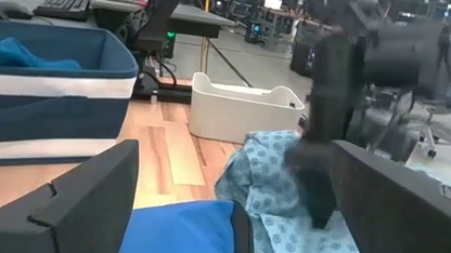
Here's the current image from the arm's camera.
The distance separating the cloth located at x=263, y=171 from the fingertips is 27.5 cm.
